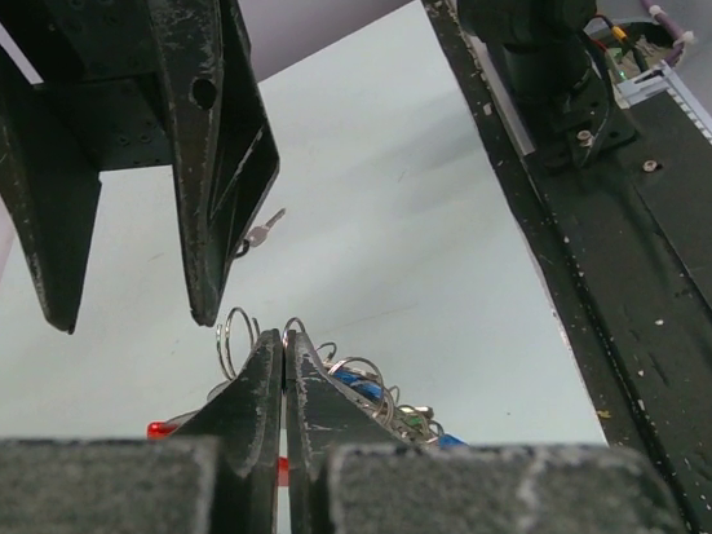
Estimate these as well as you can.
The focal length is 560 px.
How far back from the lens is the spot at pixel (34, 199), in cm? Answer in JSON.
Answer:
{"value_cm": 18.6}
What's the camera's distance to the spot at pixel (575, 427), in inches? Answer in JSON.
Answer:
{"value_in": 14.7}
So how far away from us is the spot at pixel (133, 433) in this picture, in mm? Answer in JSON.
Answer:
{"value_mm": 514}
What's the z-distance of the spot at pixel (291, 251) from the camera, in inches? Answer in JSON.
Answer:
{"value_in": 22.1}
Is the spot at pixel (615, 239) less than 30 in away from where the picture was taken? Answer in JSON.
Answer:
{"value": true}
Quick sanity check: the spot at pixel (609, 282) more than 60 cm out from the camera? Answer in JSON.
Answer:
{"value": false}
